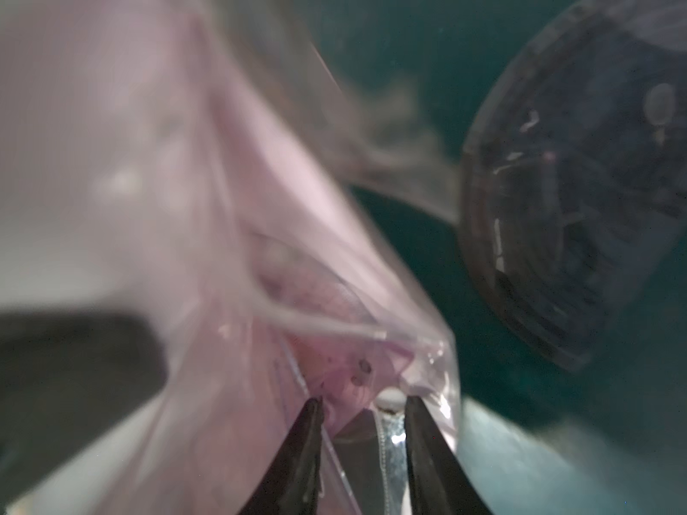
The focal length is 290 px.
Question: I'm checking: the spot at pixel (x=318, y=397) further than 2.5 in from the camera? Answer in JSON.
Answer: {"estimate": true}

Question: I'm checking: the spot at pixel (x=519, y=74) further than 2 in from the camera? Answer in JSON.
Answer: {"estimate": true}

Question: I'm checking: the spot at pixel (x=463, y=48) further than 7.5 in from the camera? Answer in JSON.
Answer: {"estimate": false}

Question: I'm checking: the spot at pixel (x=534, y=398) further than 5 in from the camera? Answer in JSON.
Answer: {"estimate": false}

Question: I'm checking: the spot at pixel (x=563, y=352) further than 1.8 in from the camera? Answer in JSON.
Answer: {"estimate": true}

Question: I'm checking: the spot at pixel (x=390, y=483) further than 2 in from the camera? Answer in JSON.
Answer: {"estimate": true}

